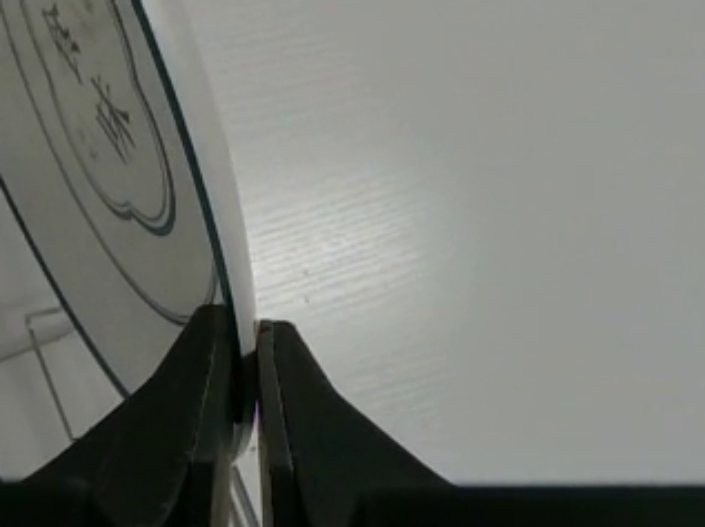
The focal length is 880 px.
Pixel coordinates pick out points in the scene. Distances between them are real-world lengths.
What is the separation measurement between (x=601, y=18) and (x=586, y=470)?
8.66 inches

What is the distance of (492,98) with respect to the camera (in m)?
0.422

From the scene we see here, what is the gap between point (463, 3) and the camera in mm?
419

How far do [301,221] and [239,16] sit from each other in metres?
0.095

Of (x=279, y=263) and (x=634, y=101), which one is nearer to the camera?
(x=279, y=263)

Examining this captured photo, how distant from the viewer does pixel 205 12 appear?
375 mm

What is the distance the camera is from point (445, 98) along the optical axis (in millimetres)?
413

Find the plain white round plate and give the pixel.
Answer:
(61, 90)

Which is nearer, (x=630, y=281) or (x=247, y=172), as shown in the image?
(x=247, y=172)

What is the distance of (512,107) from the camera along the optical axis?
42.5cm

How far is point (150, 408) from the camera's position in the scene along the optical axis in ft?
0.324

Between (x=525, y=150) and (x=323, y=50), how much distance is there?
109mm

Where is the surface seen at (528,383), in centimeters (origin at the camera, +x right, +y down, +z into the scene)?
(8.0, 5.5, 42.0)

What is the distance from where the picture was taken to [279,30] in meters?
0.386

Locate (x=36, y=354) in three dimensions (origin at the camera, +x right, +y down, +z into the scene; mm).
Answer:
(-126, 36, 339)

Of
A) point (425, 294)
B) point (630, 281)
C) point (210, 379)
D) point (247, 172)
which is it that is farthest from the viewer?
point (630, 281)

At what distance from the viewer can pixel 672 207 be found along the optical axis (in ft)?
1.490

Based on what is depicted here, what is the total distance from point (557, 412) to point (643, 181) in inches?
4.84
